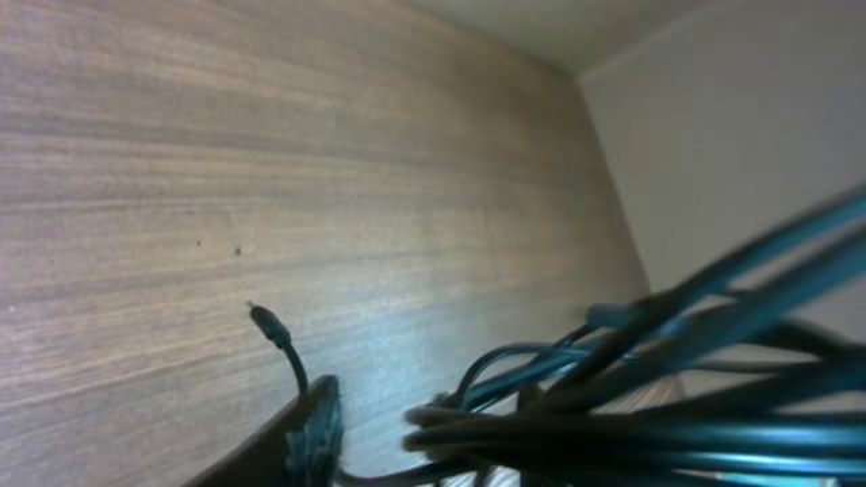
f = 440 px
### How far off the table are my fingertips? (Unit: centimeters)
24.1

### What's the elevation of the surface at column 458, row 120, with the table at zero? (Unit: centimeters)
0.0

